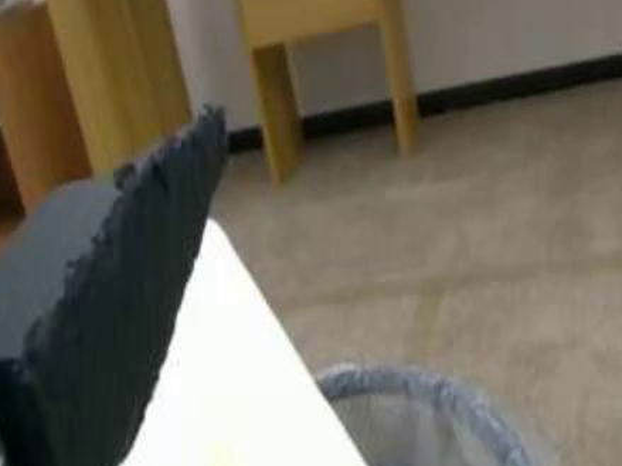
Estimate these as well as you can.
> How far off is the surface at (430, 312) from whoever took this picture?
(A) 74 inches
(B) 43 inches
B
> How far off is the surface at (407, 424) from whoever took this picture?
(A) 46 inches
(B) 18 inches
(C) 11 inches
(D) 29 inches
C
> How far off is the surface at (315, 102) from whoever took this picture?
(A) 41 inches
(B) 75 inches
B
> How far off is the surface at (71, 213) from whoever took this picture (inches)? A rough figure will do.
4 inches
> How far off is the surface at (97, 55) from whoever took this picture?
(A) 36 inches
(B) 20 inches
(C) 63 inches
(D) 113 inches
C
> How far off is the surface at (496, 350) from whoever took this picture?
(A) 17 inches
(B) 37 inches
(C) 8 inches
B
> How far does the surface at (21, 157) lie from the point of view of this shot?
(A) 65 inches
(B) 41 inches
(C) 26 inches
A
